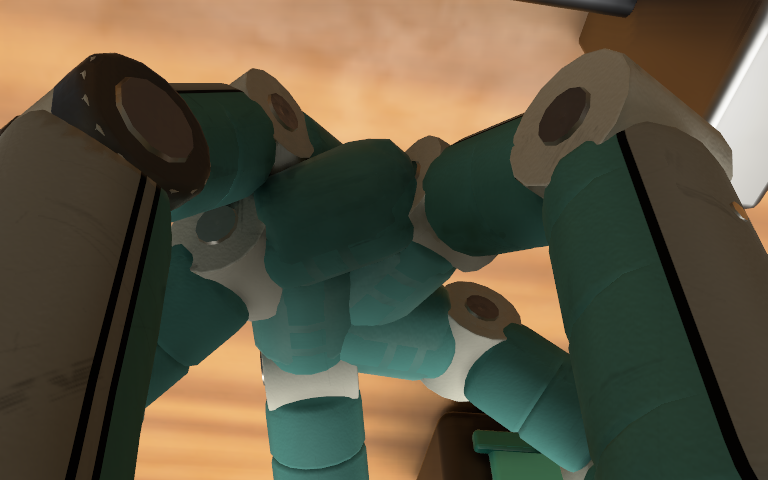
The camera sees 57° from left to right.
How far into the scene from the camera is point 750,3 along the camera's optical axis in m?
0.134

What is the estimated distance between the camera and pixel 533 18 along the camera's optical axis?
213 mm

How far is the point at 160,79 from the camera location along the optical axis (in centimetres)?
8.1

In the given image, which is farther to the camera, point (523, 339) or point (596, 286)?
point (523, 339)

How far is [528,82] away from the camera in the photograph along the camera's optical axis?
227mm

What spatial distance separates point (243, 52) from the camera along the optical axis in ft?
0.712

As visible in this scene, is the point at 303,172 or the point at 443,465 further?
the point at 443,465

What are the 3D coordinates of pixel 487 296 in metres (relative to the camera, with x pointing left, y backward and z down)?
(-0.019, -0.132, 0.011)

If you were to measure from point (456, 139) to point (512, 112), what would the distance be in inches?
0.81

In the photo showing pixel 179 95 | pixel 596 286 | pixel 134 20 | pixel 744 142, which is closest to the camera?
pixel 596 286

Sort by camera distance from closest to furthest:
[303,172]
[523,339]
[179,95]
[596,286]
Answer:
[596,286] < [179,95] < [303,172] < [523,339]

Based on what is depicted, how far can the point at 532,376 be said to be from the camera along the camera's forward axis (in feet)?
0.393

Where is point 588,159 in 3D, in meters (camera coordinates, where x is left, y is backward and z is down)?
(-0.020, -0.070, -0.008)

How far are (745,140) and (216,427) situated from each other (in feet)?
0.904

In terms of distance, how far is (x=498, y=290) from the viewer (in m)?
0.289

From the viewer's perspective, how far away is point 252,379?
1.052 feet

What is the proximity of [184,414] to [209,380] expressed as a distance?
0.098 ft

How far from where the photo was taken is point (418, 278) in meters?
0.110

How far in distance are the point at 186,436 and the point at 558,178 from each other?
1.038ft

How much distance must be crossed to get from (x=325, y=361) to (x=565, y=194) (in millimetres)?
62

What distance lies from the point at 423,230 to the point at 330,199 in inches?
0.58

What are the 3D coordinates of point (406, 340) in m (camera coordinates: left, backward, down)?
(-0.004, -0.121, 0.017)
